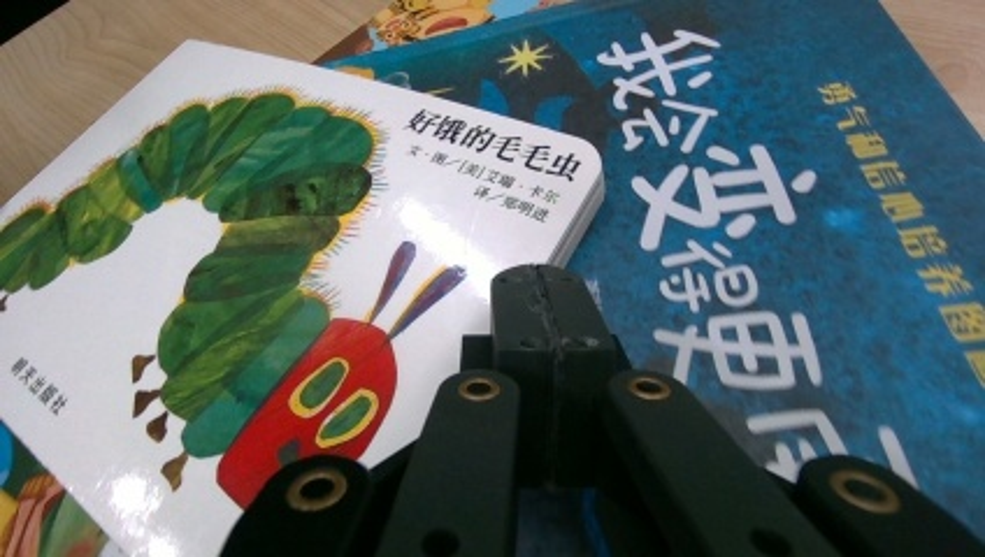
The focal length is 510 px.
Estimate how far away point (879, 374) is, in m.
0.093
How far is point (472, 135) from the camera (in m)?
0.139
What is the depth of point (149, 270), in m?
0.138
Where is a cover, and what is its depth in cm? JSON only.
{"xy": [261, 237], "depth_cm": 13.6}
